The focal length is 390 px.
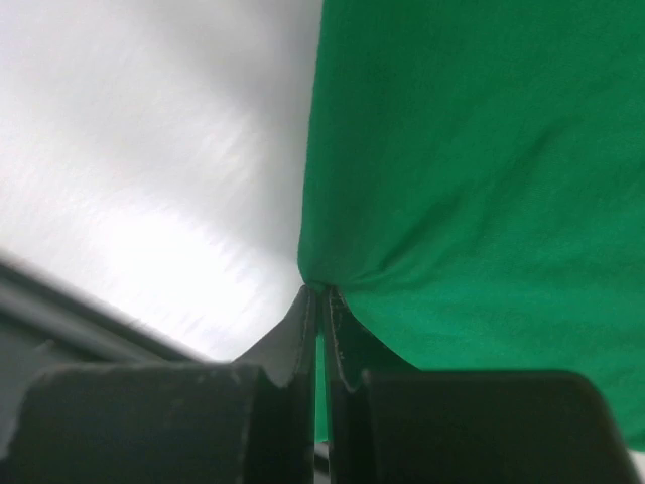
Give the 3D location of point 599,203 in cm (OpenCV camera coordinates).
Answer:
(10.1, -1.6, 14.3)

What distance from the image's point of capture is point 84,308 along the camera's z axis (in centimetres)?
17.4

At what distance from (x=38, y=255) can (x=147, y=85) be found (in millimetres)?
89

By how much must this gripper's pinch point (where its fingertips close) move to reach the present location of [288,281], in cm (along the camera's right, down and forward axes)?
(-1.3, -0.3, 1.6)

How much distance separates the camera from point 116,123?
13.1 cm

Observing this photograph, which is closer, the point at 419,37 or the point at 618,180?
the point at 419,37

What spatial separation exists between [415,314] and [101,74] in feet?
0.47

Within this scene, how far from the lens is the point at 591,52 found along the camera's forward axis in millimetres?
119

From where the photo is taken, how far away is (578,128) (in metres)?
0.13

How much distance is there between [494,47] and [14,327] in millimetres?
226

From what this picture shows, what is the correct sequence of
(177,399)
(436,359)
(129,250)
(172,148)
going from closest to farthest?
(177,399) → (172,148) → (129,250) → (436,359)

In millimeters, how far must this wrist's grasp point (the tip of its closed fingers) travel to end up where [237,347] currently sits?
62

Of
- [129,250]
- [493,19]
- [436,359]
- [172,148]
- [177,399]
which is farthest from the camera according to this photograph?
[436,359]

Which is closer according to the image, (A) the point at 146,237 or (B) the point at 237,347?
(A) the point at 146,237

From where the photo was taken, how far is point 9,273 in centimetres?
16.4

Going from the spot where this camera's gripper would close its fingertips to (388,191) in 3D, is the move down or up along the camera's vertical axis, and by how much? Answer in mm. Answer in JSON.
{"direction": "up", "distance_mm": 38}

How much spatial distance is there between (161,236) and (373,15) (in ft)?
0.36

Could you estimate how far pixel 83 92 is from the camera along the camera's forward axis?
0.414 feet

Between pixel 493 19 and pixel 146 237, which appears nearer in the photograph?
pixel 493 19

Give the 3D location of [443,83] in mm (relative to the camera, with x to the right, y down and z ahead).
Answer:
(38, -52, 123)

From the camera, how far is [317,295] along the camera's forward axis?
0.426 ft

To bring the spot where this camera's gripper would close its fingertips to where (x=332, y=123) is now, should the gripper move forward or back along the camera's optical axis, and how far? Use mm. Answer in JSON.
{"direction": "back", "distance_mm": 22}

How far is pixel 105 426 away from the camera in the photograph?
0.101 feet

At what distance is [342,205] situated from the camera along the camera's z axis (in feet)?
0.47

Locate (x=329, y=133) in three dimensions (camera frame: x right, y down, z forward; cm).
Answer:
(0.2, -3.7, 12.9)

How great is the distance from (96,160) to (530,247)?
16.4cm

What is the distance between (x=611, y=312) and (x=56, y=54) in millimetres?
230
